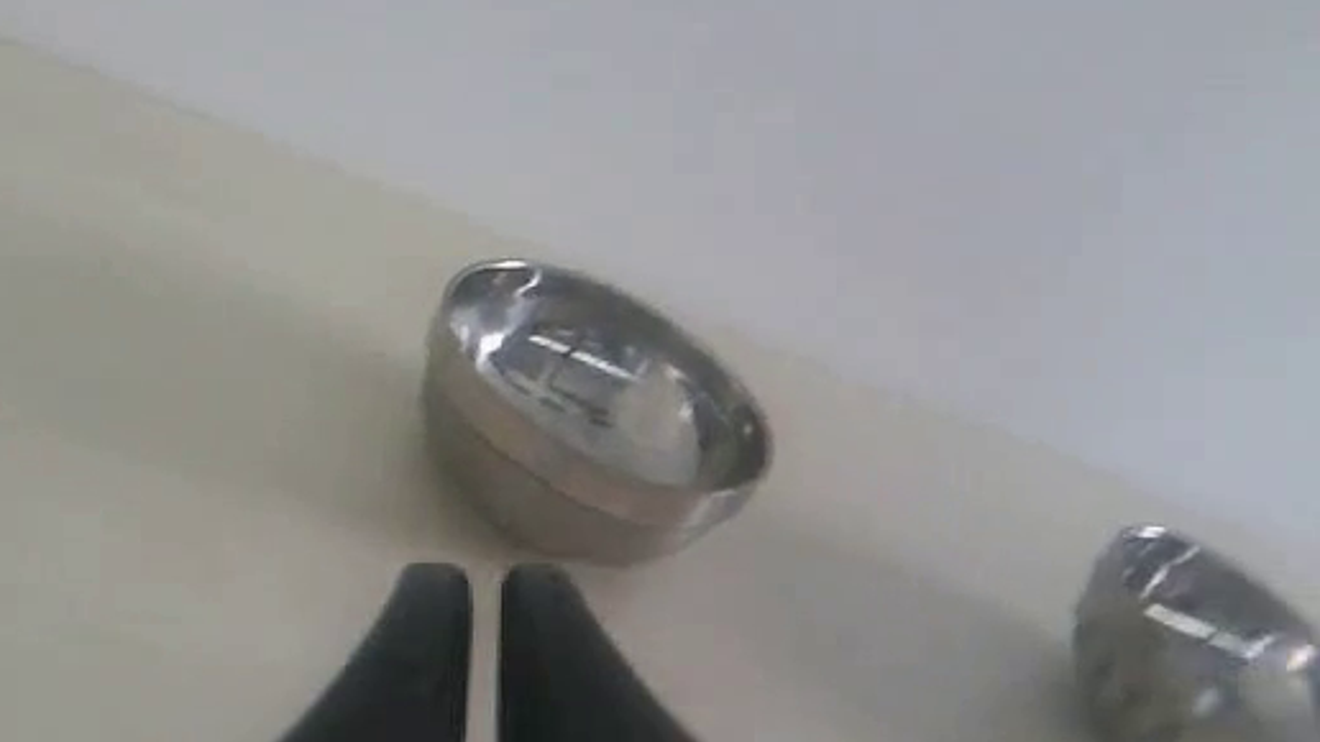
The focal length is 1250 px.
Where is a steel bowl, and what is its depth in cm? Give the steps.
Location: (643, 418)
Edge pixels: (441, 302), (708, 528)
Size in the image = √((708 − 441)² + (528 − 302)²) = 350 px
Real size ≈ 12.9 cm
Depth = focal length × real size ÷ size in the image = 1250 × 12.9 ÷ 350 = 46.1 cm
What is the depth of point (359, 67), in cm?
64.8
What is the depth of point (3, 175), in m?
0.538
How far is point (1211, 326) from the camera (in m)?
0.720
